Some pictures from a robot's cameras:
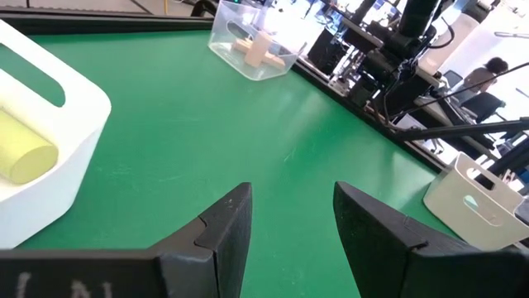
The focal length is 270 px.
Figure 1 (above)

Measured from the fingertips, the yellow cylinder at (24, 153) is 17 centimetres away.
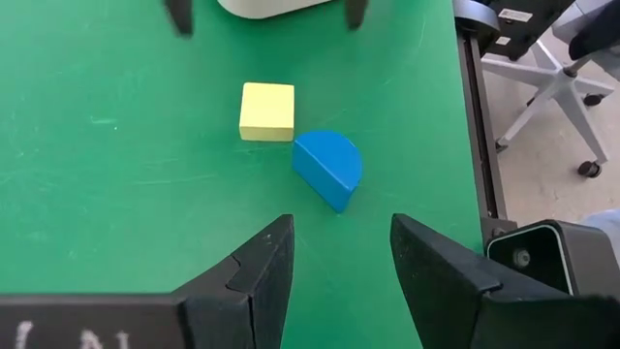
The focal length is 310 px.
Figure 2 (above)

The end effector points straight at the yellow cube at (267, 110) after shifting 4 centimetres to the left and 3 centimetres up.
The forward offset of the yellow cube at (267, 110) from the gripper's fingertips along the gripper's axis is 9 centimetres.
